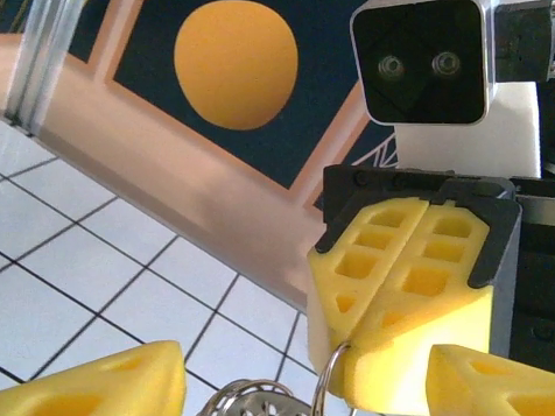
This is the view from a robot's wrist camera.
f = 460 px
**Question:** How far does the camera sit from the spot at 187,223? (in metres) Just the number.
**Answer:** 0.735

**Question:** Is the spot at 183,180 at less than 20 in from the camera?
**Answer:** No.

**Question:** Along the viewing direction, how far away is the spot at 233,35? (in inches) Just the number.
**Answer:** 24.5

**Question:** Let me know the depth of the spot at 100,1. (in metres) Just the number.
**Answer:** 0.646

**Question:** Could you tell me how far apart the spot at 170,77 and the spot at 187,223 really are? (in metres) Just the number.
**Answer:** 0.223

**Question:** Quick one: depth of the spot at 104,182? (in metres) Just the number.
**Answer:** 0.664

